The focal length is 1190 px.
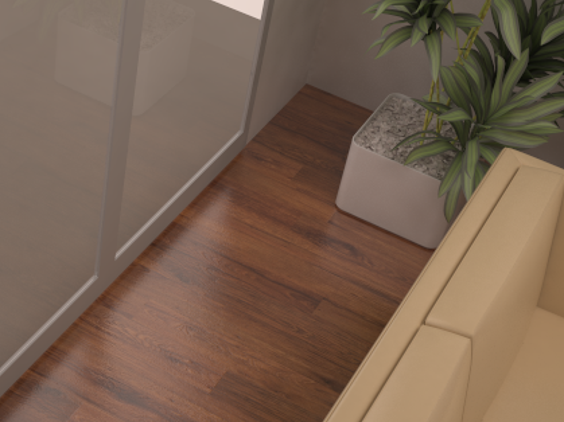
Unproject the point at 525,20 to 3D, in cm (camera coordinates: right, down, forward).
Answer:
(85, -66, 425)

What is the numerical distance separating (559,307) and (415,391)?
3.62ft

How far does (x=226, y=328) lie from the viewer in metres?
3.92

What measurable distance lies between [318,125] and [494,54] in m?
0.83

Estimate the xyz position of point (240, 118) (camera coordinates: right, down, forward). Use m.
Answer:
(-0.16, -0.35, 4.50)

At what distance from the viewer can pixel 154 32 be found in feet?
11.3

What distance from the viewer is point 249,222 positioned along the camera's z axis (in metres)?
4.36

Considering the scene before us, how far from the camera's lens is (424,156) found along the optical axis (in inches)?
163

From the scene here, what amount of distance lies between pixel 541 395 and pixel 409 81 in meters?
1.87

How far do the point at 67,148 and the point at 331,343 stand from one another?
1212mm

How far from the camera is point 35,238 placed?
3.28 meters

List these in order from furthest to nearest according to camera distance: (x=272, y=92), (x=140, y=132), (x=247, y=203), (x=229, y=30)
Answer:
(x=272, y=92), (x=247, y=203), (x=229, y=30), (x=140, y=132)

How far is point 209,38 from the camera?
12.7 ft

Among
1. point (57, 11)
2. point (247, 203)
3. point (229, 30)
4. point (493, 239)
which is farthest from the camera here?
point (247, 203)

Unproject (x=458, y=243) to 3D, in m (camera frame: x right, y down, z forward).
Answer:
(0.46, 0.09, 3.19)

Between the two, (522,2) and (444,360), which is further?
(522,2)

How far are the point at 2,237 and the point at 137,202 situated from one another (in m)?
0.85

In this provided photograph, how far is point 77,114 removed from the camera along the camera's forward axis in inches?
126

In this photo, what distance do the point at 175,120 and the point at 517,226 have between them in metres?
1.22

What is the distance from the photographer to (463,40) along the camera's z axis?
15.5ft

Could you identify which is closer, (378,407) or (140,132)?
(378,407)

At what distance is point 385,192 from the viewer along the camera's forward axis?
172 inches

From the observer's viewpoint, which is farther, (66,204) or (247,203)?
(247,203)
